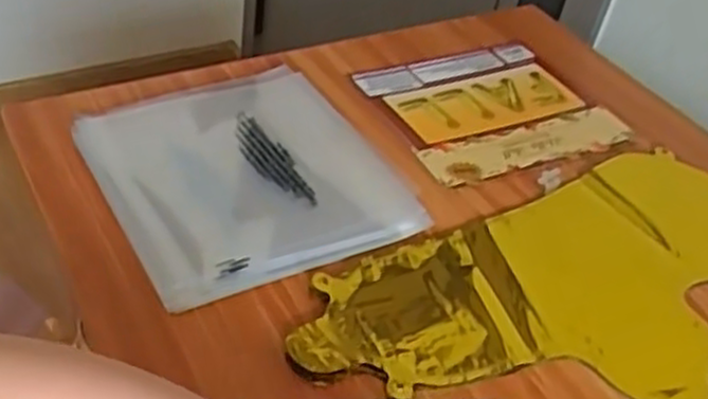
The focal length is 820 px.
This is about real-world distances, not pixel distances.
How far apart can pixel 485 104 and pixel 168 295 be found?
0.350m

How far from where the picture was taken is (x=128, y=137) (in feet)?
2.064

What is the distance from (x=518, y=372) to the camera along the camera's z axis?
1.691ft

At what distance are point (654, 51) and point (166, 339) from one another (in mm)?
800

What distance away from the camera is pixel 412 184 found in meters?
0.631

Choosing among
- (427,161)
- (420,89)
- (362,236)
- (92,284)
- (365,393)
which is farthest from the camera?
(420,89)

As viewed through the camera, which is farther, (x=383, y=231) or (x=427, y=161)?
(x=427, y=161)

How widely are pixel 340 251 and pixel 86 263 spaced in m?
0.176

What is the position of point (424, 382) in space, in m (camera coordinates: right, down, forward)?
(0.042, 0.111, 0.497)

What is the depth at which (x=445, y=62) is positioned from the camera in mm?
777

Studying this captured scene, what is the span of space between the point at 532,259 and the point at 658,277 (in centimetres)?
8.5

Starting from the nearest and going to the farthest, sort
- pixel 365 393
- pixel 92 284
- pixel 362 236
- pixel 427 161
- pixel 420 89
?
pixel 365 393, pixel 92 284, pixel 362 236, pixel 427 161, pixel 420 89

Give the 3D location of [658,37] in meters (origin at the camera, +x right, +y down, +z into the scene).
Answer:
(0.363, -0.193, 1.074)

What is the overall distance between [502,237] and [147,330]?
265 millimetres

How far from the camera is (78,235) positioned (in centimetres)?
54.9

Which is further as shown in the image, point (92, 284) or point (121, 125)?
point (121, 125)

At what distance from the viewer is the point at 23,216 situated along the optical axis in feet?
5.946

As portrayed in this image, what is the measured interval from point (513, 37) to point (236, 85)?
287mm

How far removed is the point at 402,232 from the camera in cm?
59.6

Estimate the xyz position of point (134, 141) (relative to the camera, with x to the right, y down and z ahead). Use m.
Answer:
(-0.172, -0.046, 0.626)

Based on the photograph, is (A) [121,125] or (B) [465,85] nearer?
(A) [121,125]

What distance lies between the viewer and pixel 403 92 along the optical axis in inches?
29.07

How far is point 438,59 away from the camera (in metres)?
0.777
